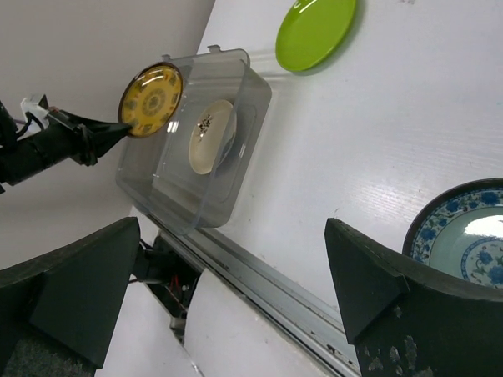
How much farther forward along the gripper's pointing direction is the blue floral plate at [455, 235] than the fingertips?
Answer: approx. 7.5 centimeters
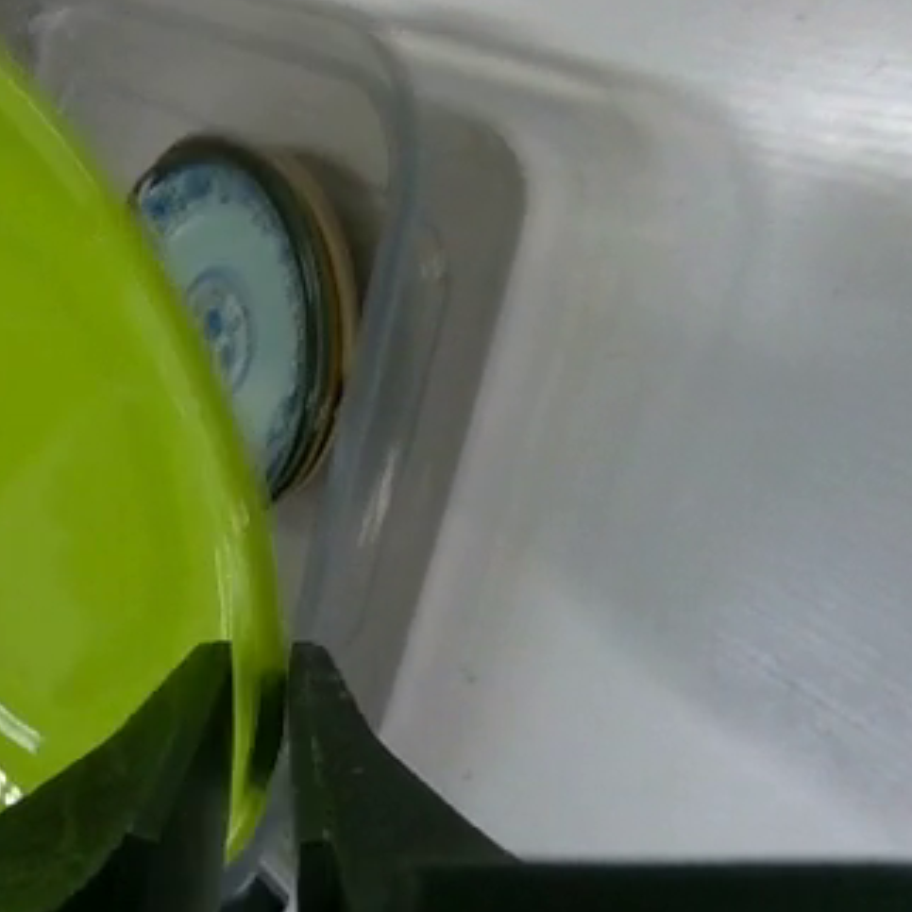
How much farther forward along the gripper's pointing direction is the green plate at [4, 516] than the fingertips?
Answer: approx. 4.4 centimeters
